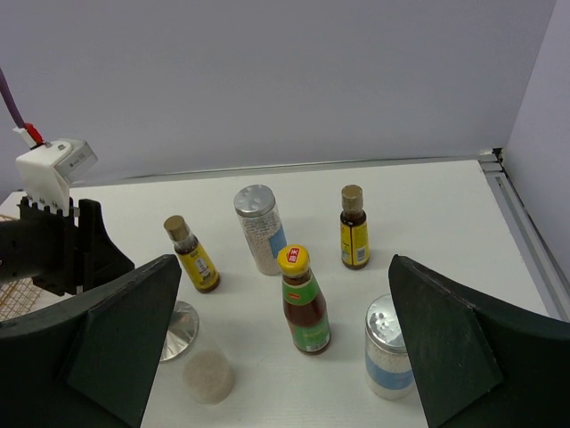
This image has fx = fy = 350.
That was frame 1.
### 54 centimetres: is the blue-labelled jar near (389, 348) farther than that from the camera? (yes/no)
no

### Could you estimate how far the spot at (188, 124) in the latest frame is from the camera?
73.4 centimetres

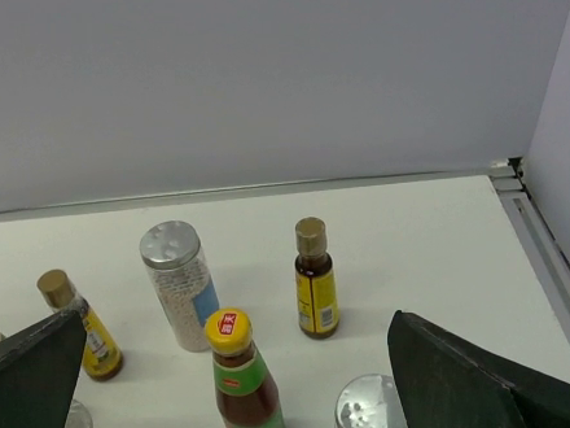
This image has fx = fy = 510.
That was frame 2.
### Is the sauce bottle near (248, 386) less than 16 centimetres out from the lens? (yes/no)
no

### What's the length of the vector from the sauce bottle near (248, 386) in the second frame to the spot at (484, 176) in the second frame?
49.6 centimetres

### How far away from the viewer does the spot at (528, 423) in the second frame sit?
7.8 centimetres

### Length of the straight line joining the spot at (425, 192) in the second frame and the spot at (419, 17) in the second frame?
22.2 centimetres

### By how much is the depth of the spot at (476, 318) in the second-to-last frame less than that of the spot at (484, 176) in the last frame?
64.8 centimetres

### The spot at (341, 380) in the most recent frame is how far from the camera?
51.5 centimetres

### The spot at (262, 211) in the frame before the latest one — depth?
47.5 centimetres

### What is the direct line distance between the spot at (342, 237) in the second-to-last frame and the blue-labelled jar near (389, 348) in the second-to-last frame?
20.5 centimetres

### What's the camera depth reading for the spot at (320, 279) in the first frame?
55.1 centimetres

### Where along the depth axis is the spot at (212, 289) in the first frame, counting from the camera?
57.1 centimetres

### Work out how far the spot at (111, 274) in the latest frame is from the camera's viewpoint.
65.7 centimetres

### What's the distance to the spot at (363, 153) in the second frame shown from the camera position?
75.1 centimetres

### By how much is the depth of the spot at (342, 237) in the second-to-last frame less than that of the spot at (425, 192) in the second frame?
20.3 centimetres

